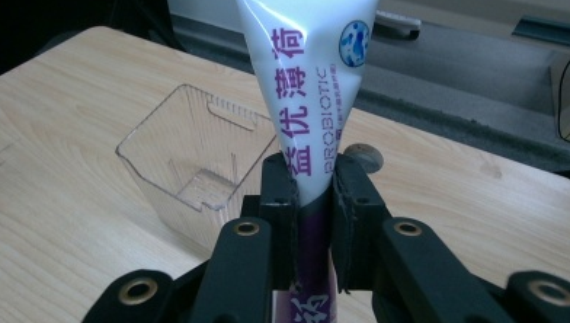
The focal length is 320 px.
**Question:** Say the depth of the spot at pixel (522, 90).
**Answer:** 1.521 meters.

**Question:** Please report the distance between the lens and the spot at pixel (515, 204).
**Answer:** 0.359 meters.

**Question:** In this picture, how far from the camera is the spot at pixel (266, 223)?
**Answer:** 0.072 meters.

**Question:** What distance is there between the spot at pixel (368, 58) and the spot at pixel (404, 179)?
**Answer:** 1.430 meters.

